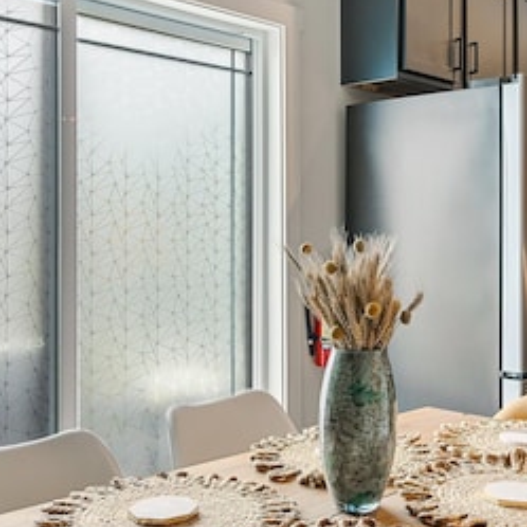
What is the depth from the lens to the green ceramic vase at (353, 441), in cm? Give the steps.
Edges: (357, 350), (357, 515)
Physical size across the view ≈ 27.1 cm
Size in pixels = 515 − 350 = 165 px
Focal length ≈ 820 px
Depth = focal length × physical size ÷ size in pixels = 820 × 27.1 ÷ 165 = 134.7 cm
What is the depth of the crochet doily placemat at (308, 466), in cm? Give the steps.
Edges: (250, 457), (426, 457)
Physical size across the view ≈ 37.2 cm
Size in pixels = 426 − 250 = 176 px
Depth = focal length × physical size ÷ size in pixels = 820 × 37.2 ÷ 176 = 173.3 cm
